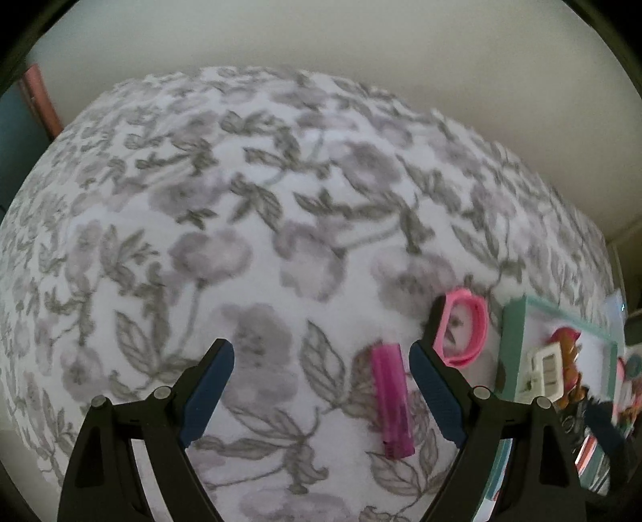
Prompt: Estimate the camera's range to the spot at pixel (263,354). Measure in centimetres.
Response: roughly 15.1 cm

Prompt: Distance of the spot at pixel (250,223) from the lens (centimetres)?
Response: roughly 18.4 cm

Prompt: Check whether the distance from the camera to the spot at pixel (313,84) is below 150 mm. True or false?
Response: false

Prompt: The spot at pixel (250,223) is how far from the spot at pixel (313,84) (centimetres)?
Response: roughly 25.5 cm

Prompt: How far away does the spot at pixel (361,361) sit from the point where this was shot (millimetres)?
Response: roughly 155 mm

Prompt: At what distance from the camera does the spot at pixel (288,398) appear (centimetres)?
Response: roughly 14.3 cm

